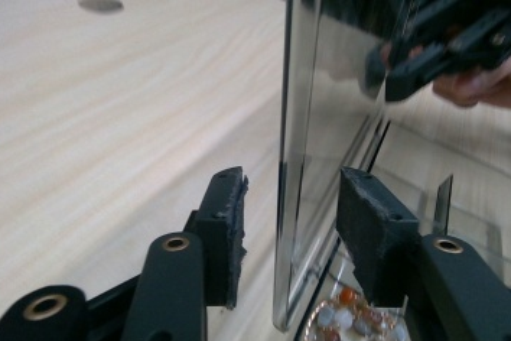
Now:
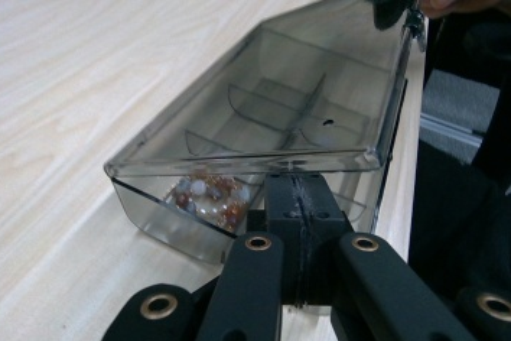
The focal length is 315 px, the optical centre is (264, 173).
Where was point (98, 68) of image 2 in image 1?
[209, 136]
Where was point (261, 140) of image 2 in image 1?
hidden
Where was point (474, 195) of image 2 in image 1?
out of view
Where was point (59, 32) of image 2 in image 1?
[166, 87]
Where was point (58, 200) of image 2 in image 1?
hidden
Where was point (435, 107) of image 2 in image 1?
hidden
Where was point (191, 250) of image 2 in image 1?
out of view
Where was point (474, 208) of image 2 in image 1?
out of view
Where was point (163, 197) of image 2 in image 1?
[304, 325]
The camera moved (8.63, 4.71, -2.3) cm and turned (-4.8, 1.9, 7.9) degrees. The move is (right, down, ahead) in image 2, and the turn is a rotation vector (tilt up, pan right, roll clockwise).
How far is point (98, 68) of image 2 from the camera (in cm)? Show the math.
Match in image 1: (209, 136)
Lens distortion: small
With the camera's turn undone = (209, 136) rotated by (4.8, -1.9, -7.9) degrees = (191, 118)
Shift in x = 191 - 98 = 93 px
Pixels from centre = 191 - 264 = -73 px
Depth = (focal length × move right - pixels from centre × move ahead) / shift = (315 × 8.63 - (-73) × (-2.3)) / 93 = (2718.45 - 167.9) / 93 = 2550.55 / 93 = 27.4 cm
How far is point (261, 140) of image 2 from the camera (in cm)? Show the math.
Match in image 1: hidden, so can't triangulate
Estimated depth ≈ 23.9 cm
